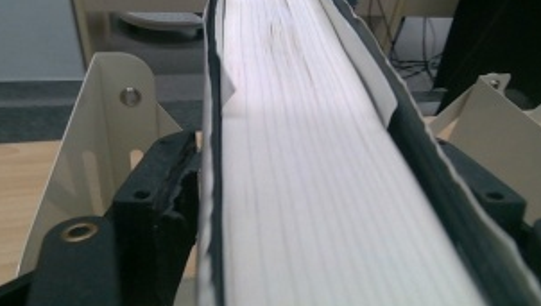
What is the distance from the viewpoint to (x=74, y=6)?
1290 mm

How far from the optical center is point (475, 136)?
23.0 cm

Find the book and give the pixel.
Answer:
(307, 145)

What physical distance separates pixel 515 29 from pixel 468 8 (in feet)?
0.539

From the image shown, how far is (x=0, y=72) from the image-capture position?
140.9 cm

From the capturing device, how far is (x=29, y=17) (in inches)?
51.37

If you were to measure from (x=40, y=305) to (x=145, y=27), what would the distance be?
1962 mm

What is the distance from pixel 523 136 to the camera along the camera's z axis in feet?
0.664

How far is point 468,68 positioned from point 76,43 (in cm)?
139.4

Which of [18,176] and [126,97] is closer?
[126,97]

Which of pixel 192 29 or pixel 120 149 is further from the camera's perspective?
pixel 192 29

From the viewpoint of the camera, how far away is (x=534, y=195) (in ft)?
0.664

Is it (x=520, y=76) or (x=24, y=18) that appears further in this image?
(x=24, y=18)

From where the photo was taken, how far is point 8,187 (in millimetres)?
317

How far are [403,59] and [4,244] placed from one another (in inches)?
69.46

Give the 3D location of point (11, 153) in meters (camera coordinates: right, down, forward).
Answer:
(-0.238, 0.000, 0.347)

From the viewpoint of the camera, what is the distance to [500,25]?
117.8cm

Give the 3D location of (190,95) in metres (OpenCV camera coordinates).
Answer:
(-0.327, -0.236, 1.578)
